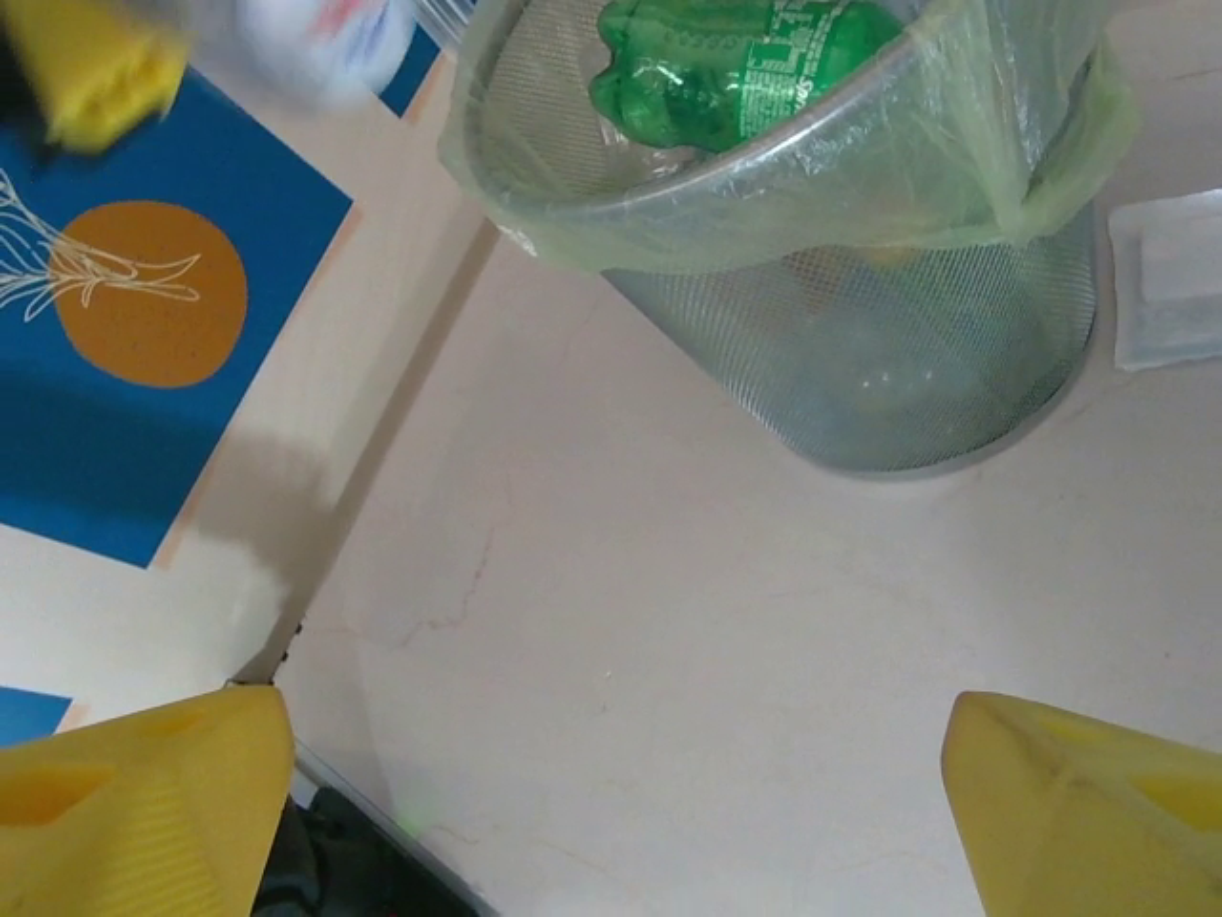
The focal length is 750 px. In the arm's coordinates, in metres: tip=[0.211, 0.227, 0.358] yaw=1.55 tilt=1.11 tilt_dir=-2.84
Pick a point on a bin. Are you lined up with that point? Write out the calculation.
Bin: at (917, 352)
Where the gripper would land if lowered straight down: (1020, 866)
Gap right in the image ≈ 0.025 m, after correcting for the viewing angle (in raw pixels, the point is left of the landing spot)
Gap up in the image ≈ 0.195 m
Image right, in the arm's axes = (cos(yaw), sin(yaw)) = (cos(1.55), sin(1.55)) = (0.021, 1.000)
Image up, in the arm's axes = (-sin(yaw), cos(yaw)) = (-1.000, 0.021)
Move = gap right × image right + gap up × image up = 0.025 × (0.021, 1.000) + 0.195 × (-1.000, 0.021) = (-0.194, 0.029) m
Target = tip + move = (0.211, 0.227) + (-0.194, 0.029) = (0.017, 0.256) m
Length of the move = √((-0.194)² + 0.029²) = 0.196 m
Lined up (within 0.02 m)? 0.196 ≥ 0.02, so no
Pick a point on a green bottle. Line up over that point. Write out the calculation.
Green bottle: at (736, 65)
Where the gripper would land if lowered straight down: (1020, 866)
Gap right in the image ≈ 0.004 m
Gap up in the image ≈ 0.246 m
Image right, in the arm's axes = (cos(yaw), sin(yaw)) = (cos(1.55), sin(1.55)) = (0.021, 1.000)
Image up, in the arm's axes = (-sin(yaw), cos(yaw)) = (-1.000, 0.021)
Move = gap right × image right + gap up × image up = 0.004 × (0.021, 1.000) + 0.246 × (-1.000, 0.021) = (-0.246, 0.009) m
Target = tip + move = (0.211, 0.227) + (-0.246, 0.009) = (-0.035, 0.236) m
Length of the move = √((-0.246)² + 0.009²) = 0.246 m
Lined up to begin with (within 0.02 m)? 0.246 ≥ 0.02, so no
